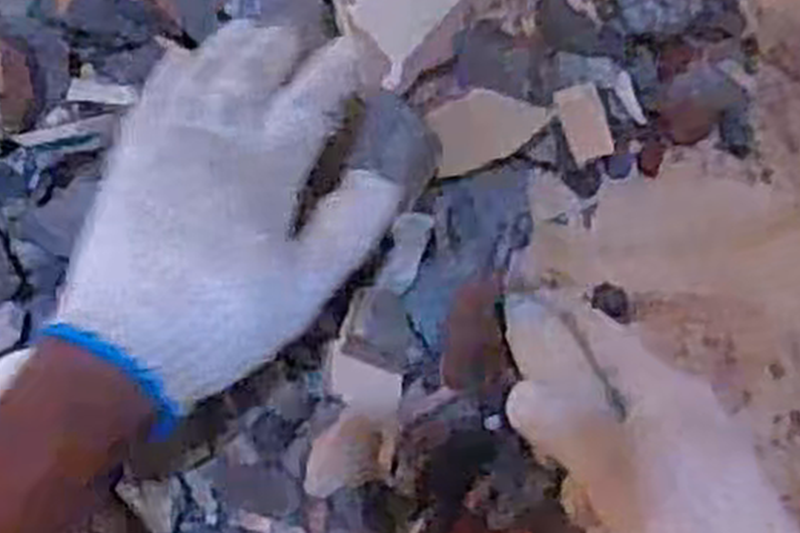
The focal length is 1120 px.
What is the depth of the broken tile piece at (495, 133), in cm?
59.8
